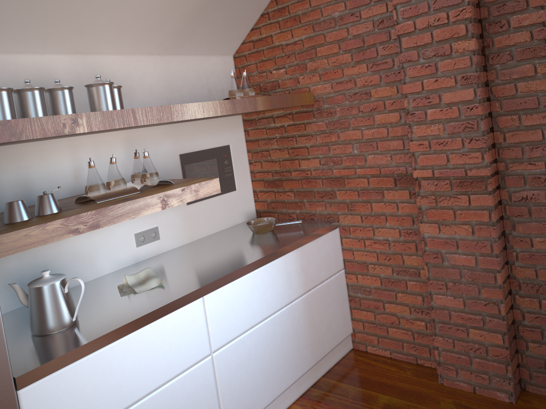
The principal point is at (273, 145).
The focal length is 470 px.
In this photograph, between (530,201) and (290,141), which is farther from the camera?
(290,141)

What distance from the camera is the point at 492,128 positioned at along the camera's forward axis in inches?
102

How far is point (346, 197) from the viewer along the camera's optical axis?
297cm

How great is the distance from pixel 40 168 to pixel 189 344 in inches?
44.5

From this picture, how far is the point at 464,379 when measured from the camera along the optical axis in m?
2.49

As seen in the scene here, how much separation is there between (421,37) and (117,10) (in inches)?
61.8

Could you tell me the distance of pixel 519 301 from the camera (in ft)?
7.85

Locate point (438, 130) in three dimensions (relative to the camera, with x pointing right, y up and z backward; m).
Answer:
(0.84, 0.08, -2.40)

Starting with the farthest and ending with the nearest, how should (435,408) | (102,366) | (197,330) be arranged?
(435,408), (197,330), (102,366)

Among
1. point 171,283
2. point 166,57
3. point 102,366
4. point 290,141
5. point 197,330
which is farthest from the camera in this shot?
point 290,141

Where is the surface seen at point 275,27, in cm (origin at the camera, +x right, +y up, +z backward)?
(2, 79, -314)

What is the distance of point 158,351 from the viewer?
6.39 ft

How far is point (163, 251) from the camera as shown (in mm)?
2854

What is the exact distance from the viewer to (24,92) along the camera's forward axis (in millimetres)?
1886

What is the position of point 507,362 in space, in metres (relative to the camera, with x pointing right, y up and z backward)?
(1.17, -1.09, -2.35)

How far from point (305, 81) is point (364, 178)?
73cm

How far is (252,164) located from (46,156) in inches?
58.3

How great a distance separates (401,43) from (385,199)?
93 cm

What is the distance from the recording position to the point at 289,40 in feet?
10.2

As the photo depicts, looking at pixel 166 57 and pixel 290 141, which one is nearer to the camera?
pixel 166 57

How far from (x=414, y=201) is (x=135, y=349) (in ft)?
5.46

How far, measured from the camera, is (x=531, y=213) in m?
2.31

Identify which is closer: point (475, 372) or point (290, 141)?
point (475, 372)
